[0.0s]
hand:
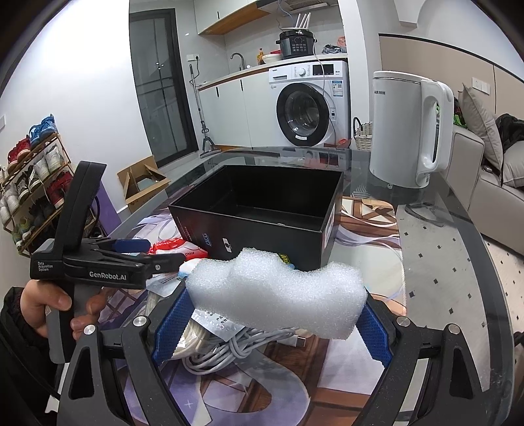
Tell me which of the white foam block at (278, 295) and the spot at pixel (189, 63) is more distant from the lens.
spot at pixel (189, 63)
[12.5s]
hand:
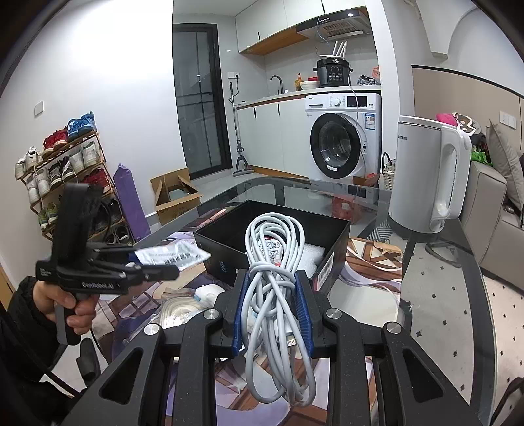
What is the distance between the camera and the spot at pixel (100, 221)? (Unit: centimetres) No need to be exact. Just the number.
106
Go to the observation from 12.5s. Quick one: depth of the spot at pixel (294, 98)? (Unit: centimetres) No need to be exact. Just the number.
151
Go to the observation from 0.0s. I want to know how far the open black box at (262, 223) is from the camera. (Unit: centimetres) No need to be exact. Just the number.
16
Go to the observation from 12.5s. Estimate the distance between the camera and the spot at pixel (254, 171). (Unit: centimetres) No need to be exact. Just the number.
247
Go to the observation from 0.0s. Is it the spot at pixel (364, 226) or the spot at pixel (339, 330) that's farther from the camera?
spot at pixel (364, 226)
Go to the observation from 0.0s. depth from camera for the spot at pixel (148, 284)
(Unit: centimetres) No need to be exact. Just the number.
17
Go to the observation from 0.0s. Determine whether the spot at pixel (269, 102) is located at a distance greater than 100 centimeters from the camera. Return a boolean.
True
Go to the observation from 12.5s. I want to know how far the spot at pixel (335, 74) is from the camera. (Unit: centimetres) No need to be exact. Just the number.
113
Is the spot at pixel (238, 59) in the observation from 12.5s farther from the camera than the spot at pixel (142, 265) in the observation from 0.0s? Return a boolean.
True
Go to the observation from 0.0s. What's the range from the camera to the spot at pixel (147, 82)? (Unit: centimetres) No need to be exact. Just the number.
144
